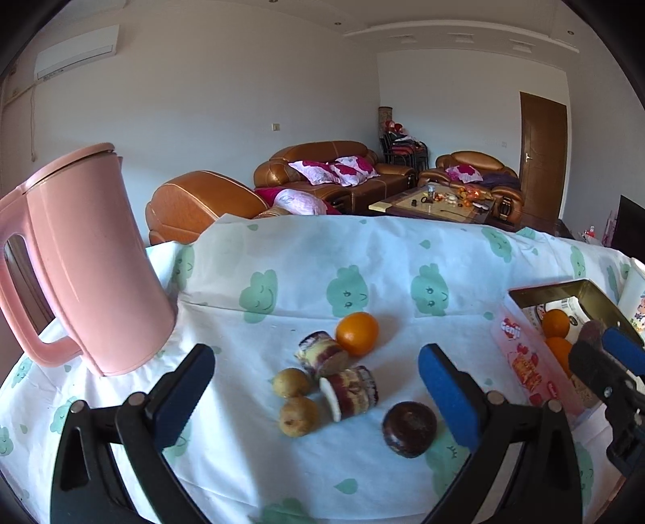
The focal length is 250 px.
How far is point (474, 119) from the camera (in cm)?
280.3
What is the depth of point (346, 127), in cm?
322.8
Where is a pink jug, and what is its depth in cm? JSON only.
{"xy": [121, 308], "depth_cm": 17.8}
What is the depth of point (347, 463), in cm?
12.4
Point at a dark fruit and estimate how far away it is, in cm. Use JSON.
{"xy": [410, 423], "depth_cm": 12.2}
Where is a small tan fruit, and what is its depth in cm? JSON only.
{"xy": [298, 415], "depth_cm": 13.8}
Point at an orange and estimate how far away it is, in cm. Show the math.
Location: (357, 331)
Opposite edges: (342, 318), (374, 346)
Span in pixels = √((374 − 342)² + (346 − 318)²) = 43 px
True span ≈ 3.5 cm
Depth = focal length × true span / span in pixels = 250 × 3.5 / 43 = 20.3 cm
